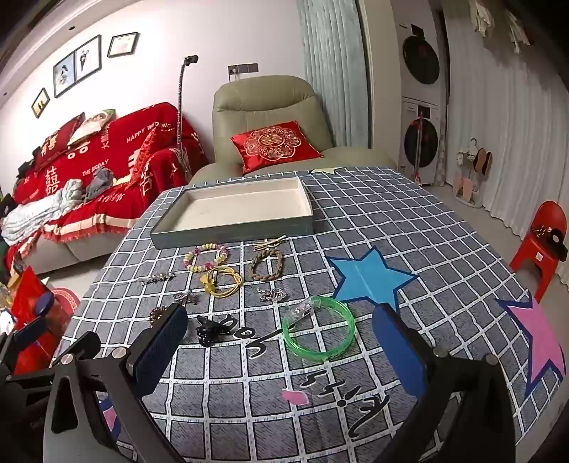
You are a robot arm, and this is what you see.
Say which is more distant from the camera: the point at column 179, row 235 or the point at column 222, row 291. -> the point at column 179, row 235
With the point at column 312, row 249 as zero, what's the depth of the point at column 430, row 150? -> 1280 millimeters
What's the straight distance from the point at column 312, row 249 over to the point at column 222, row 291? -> 144 millimeters
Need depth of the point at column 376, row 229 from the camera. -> 354 millimeters
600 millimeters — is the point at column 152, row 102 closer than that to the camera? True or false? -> false
